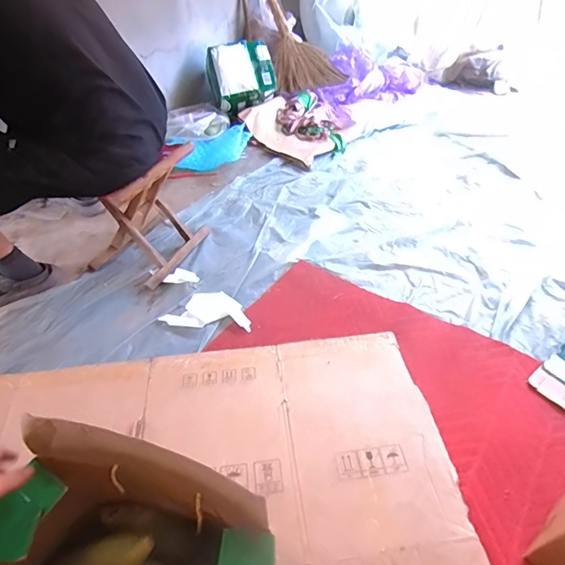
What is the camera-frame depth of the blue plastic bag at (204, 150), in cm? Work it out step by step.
Opposite edges: (166, 145), (245, 125)
Actual size parallel to the image plane ≈ 33.4 cm
Size in pixels = √((245 - 166)² + (145 - 125)²) = 81 px
Focal length ≈ 410 px
Distance = focal length · actual size / size in pixels = 410 · 33.4 / 81 = 169.1 cm
